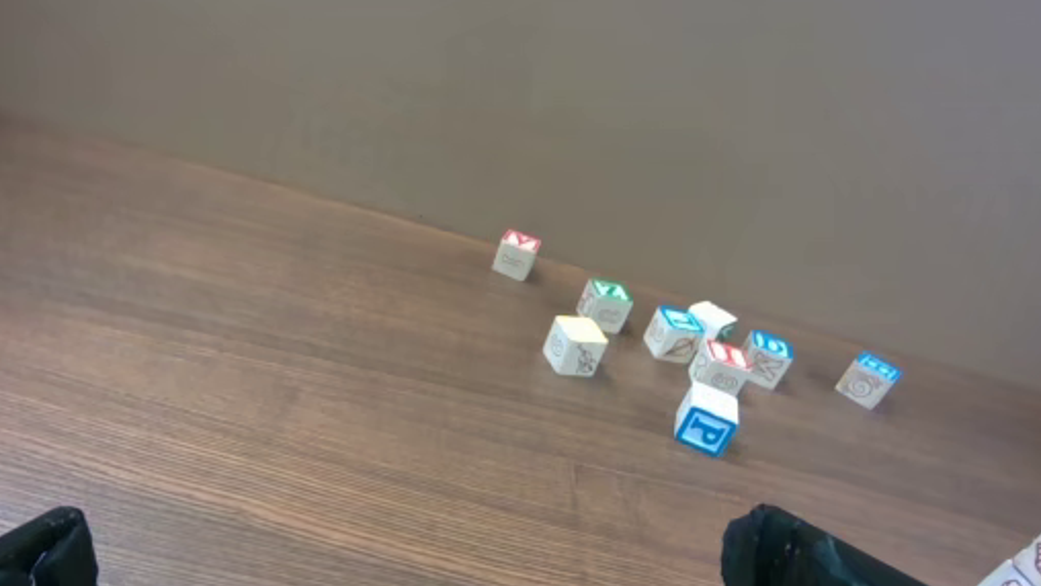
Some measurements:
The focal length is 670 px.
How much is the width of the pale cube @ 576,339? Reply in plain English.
About 39 mm, judging by the image.
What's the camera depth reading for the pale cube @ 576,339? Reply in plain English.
Around 455 mm.
